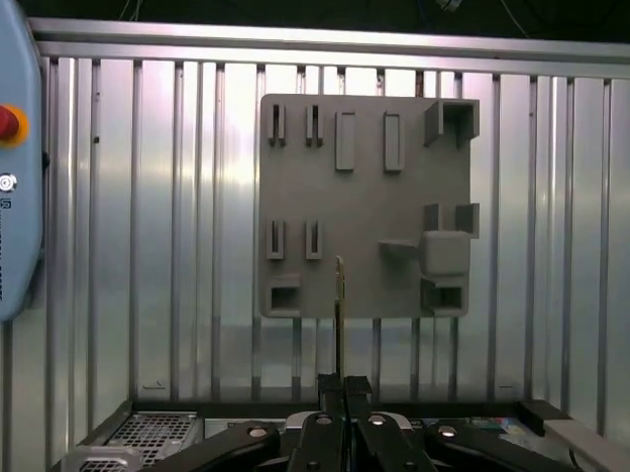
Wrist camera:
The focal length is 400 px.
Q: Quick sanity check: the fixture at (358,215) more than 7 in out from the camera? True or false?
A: true
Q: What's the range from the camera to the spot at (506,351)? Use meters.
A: 0.40
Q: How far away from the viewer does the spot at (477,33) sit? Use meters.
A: 1.25
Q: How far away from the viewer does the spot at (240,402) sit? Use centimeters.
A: 38
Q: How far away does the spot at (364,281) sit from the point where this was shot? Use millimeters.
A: 391
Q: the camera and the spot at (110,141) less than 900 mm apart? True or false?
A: true
